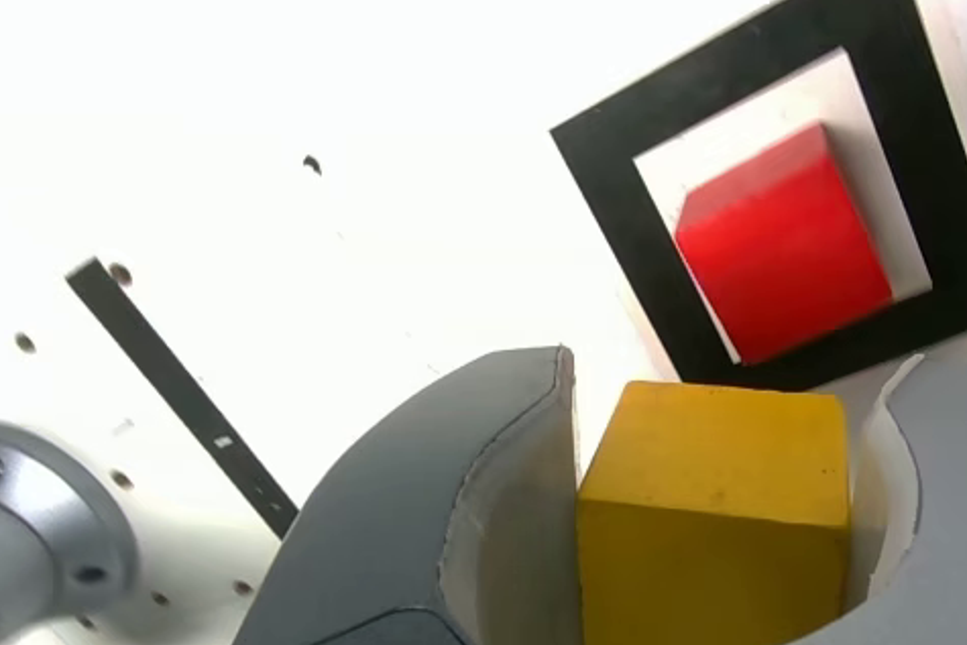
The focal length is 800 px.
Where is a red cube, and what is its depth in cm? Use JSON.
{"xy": [774, 245], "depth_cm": 19.0}
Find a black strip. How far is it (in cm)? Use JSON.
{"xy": [92, 283], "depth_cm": 29.2}
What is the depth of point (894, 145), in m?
0.210
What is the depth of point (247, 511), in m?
0.335
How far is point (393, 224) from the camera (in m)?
0.253
